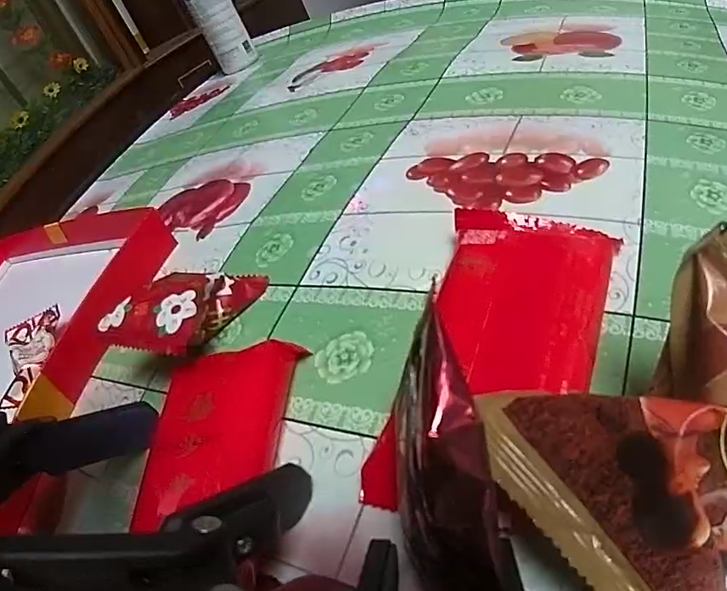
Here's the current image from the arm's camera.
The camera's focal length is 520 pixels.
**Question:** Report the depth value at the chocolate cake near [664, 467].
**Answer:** Looks like 0.087 m.

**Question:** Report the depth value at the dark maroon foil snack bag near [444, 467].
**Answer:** Looks like 0.096 m.

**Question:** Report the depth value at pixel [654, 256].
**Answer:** Looks like 0.169 m.

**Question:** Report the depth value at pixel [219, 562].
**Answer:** Looks like 0.102 m.

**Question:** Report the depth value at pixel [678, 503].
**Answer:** Looks like 0.084 m.

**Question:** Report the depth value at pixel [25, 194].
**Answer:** Looks like 0.988 m.

